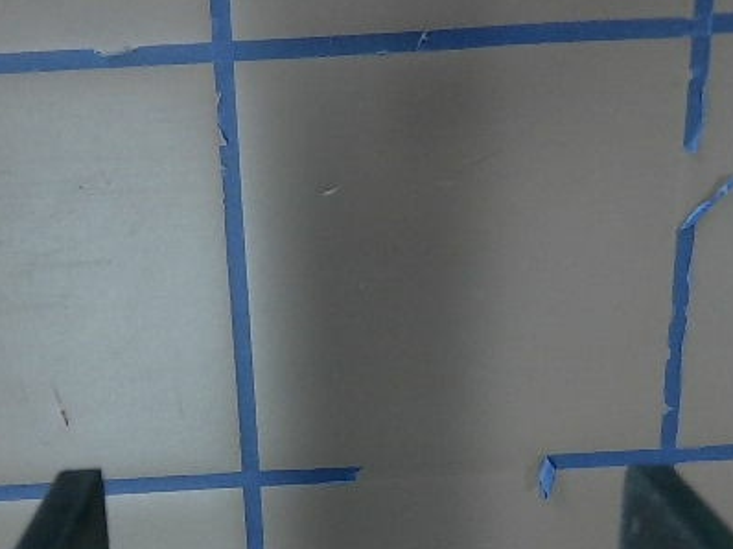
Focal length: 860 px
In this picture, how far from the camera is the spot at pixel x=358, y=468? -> Somewhere near 49.0 cm.
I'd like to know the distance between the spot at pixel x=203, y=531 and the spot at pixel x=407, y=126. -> It comes to 25.7 cm.
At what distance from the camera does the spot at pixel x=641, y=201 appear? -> 46.3 cm.
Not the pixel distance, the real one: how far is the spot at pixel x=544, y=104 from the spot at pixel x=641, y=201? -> roughly 7.5 cm
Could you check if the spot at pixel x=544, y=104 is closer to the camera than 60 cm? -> yes
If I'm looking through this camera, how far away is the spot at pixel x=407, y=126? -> That's 44.1 cm.
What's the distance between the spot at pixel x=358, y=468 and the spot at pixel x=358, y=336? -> That's roughly 8.0 cm.
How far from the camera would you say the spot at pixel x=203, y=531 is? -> Depth: 49.2 cm.
